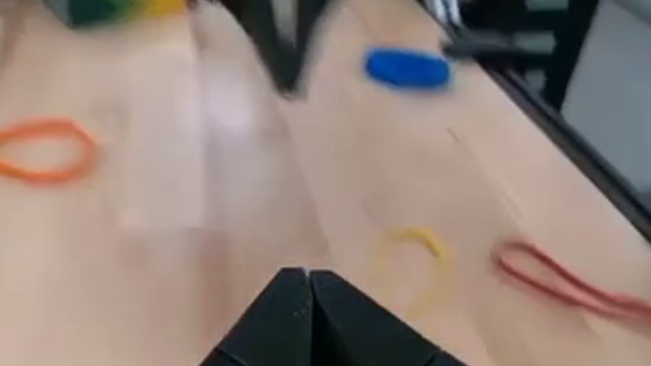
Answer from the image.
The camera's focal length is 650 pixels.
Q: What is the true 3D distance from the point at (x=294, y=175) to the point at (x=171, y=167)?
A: Approx. 6.4 cm.
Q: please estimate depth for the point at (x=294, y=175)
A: Approx. 33.9 cm.
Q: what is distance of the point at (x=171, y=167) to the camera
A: Approx. 33.4 cm.
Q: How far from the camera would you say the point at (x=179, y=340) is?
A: Approx. 24.1 cm.
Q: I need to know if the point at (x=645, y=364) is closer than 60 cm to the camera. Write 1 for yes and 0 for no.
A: 1
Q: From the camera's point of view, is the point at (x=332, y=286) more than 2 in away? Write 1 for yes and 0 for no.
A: 1
